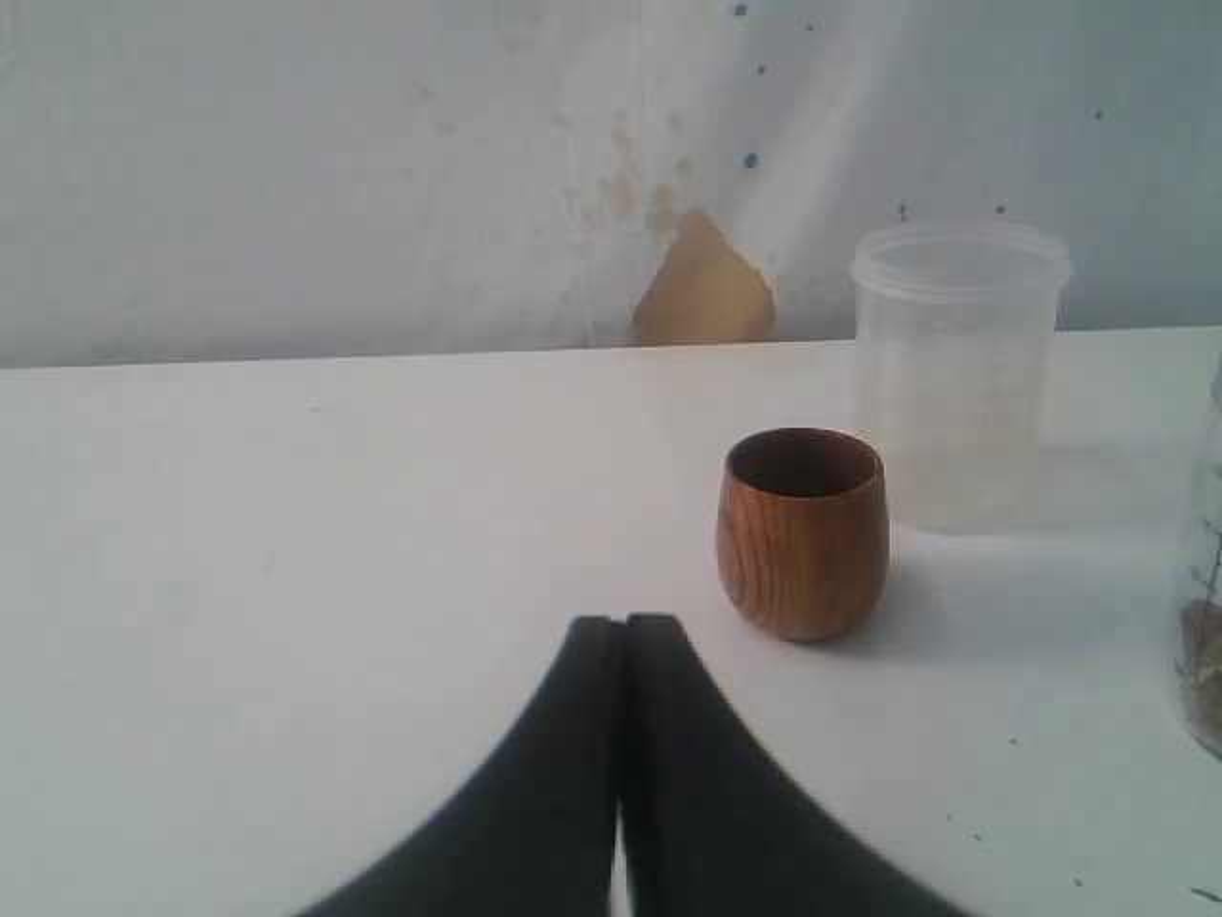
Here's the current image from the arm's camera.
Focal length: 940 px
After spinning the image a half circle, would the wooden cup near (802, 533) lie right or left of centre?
left

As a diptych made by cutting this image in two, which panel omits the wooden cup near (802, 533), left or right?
left

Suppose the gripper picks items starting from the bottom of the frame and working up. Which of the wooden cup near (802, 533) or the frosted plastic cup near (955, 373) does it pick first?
the wooden cup

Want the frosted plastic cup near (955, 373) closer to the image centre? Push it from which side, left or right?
right

